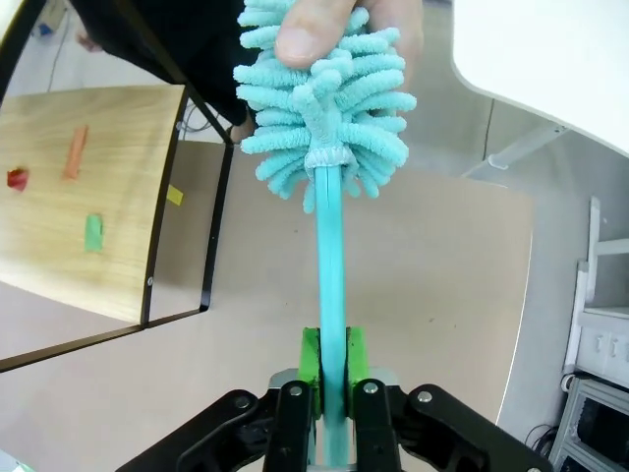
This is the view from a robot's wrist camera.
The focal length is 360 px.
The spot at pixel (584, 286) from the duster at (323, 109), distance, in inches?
Roughly 60.9 in.
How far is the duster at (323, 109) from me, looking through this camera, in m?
It's roughly 0.120 m from the lens.
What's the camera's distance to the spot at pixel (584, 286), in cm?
Looks like 114.2 cm.
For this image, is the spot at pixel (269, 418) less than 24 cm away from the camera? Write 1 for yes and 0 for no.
1
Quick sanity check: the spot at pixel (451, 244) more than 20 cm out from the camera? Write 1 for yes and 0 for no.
1
